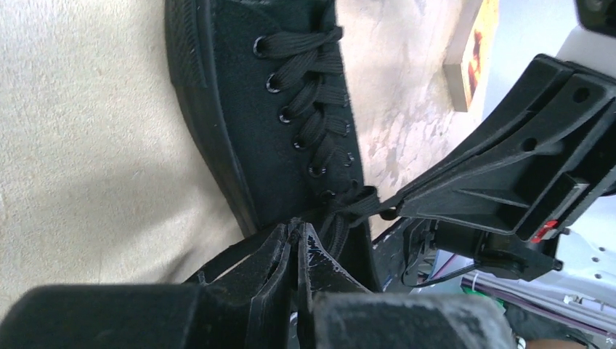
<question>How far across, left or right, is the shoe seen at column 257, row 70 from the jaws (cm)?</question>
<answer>From here, 1.7 centimeters to the left.</answer>
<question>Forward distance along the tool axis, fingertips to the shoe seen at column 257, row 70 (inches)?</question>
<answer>1.8 inches in the pointing direction.</answer>
